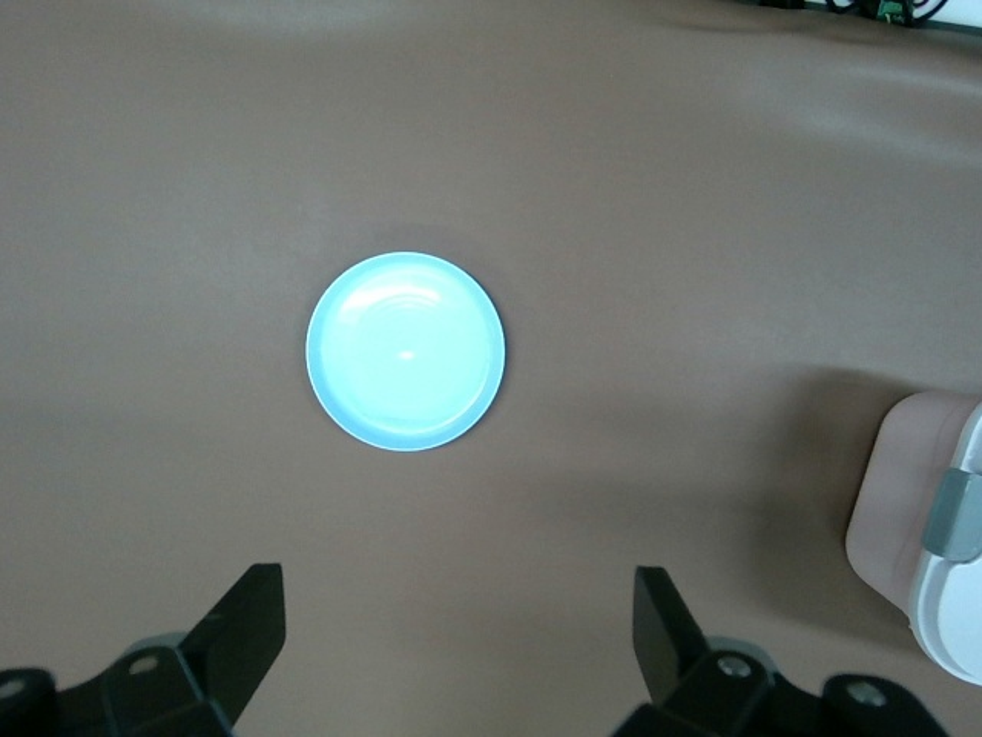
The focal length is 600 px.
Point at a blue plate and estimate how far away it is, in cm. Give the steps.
Position in the image: (404, 337)
Endpoints: (405, 252), (405, 450)
Apparent span = 450 - 252 = 198 px
True span ≈ 18.6 cm
Distance from the camera = focal length × true span / apparent span = 600 × 18.6 / 198 = 56.4 cm
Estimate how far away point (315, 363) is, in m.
0.557
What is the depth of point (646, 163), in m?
0.561
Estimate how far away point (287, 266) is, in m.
0.566
